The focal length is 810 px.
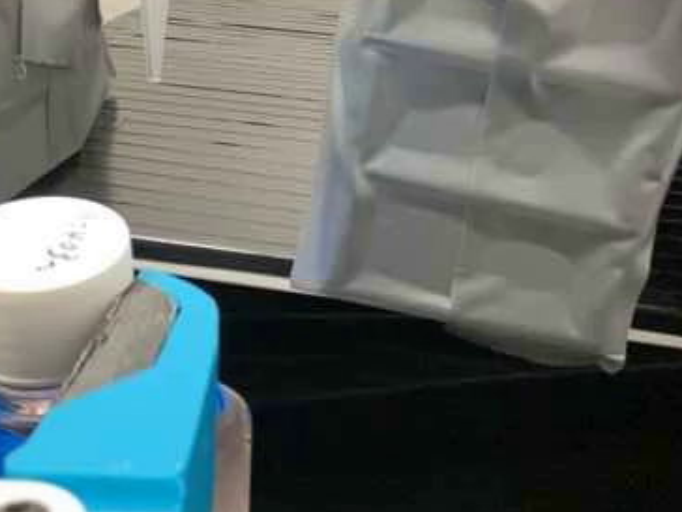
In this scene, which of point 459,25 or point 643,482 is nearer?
point 459,25

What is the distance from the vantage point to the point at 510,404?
1.569 ft

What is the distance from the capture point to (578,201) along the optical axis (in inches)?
8.39

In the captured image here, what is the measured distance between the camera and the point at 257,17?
613mm

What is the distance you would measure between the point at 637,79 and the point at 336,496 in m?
0.278

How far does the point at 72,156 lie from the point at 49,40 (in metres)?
0.060

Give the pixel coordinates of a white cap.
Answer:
(36,261)

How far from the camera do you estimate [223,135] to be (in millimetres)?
371

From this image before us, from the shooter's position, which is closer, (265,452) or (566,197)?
(566,197)

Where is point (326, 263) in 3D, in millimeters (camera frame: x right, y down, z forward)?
(-4, 2, 234)

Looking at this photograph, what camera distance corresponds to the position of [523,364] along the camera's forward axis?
0.507m

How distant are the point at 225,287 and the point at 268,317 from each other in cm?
25.3

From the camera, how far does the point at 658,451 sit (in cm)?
46.0

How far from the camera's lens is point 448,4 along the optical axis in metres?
0.195

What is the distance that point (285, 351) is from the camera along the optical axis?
1.643 feet

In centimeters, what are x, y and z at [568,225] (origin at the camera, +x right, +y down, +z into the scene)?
(5.9, -0.8, 21.7)

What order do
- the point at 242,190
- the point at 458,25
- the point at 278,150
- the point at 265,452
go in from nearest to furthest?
the point at 458,25
the point at 242,190
the point at 278,150
the point at 265,452

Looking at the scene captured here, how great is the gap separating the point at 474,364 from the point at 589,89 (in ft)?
1.053
